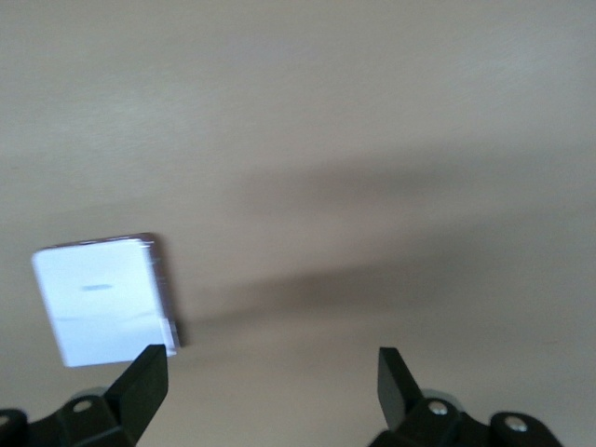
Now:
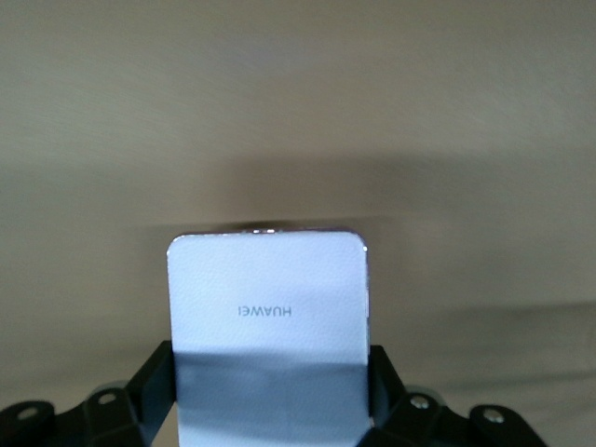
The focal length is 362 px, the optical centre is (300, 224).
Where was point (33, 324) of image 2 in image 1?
[364, 171]
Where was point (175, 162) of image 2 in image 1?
[471, 21]
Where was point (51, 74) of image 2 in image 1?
out of view
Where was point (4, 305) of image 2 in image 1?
[343, 158]
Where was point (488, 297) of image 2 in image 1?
out of view
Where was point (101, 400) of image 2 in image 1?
on the gripper
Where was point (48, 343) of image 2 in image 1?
[375, 185]
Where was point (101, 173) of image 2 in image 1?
[417, 38]
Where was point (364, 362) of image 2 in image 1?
on the gripper
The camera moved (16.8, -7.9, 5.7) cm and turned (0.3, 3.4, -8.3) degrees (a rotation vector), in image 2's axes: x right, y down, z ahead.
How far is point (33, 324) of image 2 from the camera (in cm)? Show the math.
Match in image 1: (364, 171)
Lens distortion: small
Without the rotation = (364, 171) rotated by (-0.3, -3.4, 8.3) degrees = (349, 182)
Disparity in x = 349 - 33 = 316 px
Pixels from centre = 349 - 300 = 49 px
Depth = (focal length * move right - pixels from centre * move ahead) / disparity = (362 * 16.8 - 49 * 5.7) / 316 = (6081.6 - 279.3) / 316 = 5802.3 / 316 = 18.4 cm
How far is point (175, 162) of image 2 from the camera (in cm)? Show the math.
Match in image 1: (471, 21)
Lens distortion: small
Without the rotation = (471, 21) rotated by (-0.3, -3.4, 8.3) degrees = (471, 53)
Disparity in x = 471 - 175 = 296 px
Pixels from centre = 471 - 300 = 171 px
Depth = (focal length * move right - pixels from centre * move ahead) / disparity = (362 * 16.8 - 171 * 5.7) / 296 = (6081.6 - 974.7) / 296 = 5106.9 / 296 = 17.3 cm
